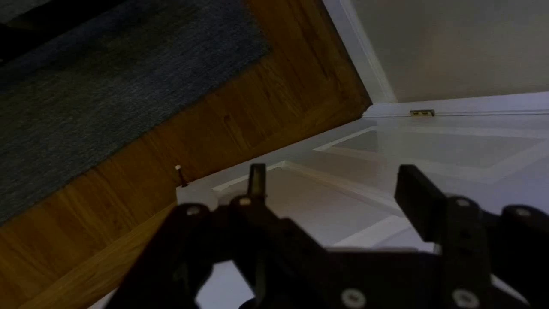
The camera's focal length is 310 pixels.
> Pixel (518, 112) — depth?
79.2 cm
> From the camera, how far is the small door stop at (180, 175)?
114.6 cm
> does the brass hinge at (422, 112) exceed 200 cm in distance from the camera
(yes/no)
no
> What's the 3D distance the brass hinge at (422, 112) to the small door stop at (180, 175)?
87.6 cm
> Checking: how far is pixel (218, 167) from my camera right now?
119.7 cm
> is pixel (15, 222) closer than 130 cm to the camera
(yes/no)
yes
